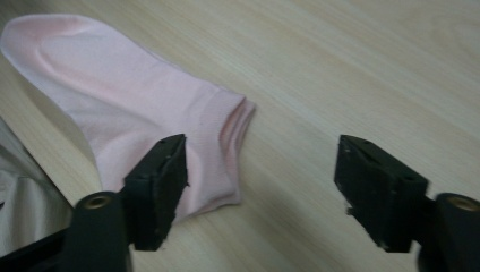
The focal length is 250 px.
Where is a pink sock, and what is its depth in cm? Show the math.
Position in the image: (133, 100)
Edge pixels: (97, 163), (153, 53)
Size in pixels = √((153 − 97)² + (163 − 53)²) = 123 px
True size ≈ 8.7 cm
Depth = focal length × true size / size in pixels = 250 × 8.7 / 123 = 17.7 cm
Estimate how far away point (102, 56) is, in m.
0.179
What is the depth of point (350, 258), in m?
0.128
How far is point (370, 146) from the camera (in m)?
0.086
